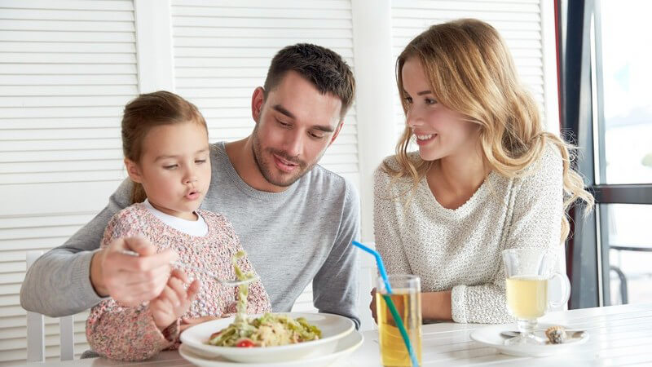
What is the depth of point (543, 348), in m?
1.193
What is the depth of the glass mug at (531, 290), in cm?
127.1
